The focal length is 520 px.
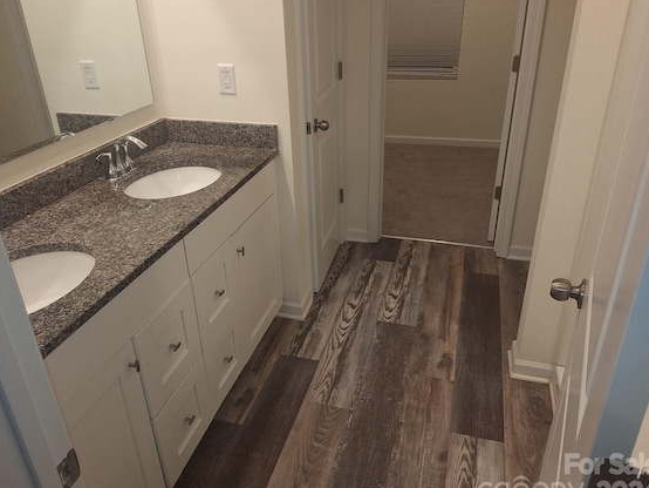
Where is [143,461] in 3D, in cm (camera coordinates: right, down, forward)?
(-52, 63, 148)

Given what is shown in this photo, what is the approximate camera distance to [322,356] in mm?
2307

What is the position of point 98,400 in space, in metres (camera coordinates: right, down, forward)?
(-0.55, 0.38, 1.26)

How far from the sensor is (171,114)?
87.9 inches

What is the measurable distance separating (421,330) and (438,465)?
755mm

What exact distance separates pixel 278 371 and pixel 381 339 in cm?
51

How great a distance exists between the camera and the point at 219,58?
2055mm

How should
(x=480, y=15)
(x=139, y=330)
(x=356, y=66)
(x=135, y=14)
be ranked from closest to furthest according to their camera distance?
(x=139, y=330), (x=135, y=14), (x=356, y=66), (x=480, y=15)

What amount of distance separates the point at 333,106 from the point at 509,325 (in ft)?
4.64

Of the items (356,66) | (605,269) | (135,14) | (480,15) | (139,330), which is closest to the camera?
(605,269)

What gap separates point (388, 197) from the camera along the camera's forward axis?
3932 millimetres

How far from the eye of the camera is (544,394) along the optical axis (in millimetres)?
2089

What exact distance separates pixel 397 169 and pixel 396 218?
1.02 metres

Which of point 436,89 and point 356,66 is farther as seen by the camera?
point 436,89

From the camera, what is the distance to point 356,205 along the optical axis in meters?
3.21

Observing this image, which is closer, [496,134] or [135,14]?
[135,14]

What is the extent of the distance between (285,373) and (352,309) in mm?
569

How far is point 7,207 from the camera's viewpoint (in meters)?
1.54

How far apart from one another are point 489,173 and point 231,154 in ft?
9.46

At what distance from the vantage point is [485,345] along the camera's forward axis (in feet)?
7.74

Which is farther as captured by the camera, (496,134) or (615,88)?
(496,134)

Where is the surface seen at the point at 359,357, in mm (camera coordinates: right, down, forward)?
(152, 499, 2292)

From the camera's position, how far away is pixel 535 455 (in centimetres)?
182
